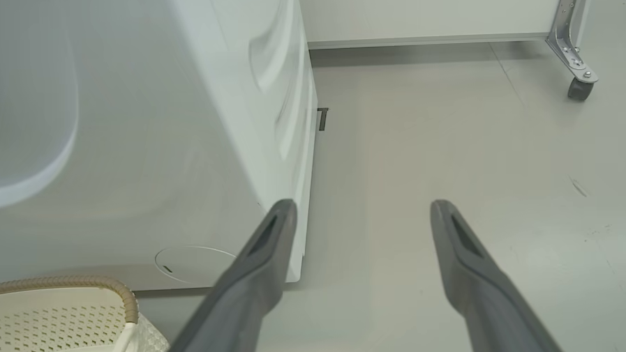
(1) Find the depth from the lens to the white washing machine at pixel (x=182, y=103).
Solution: Around 238 mm.
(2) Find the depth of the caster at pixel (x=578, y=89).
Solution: Around 641 mm.
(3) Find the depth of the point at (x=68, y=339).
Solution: Around 426 mm.
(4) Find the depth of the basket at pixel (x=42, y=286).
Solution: Around 368 mm.
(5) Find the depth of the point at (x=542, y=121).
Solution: Around 632 mm.
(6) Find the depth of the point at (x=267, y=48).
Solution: Around 343 mm.
